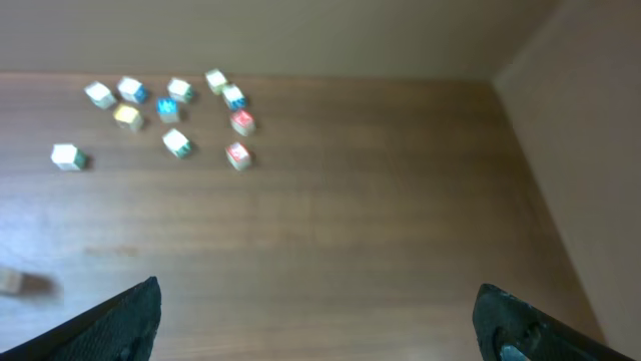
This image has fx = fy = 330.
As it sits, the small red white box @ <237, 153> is 32 mm tall.
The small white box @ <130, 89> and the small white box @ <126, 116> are 65 mm apart.
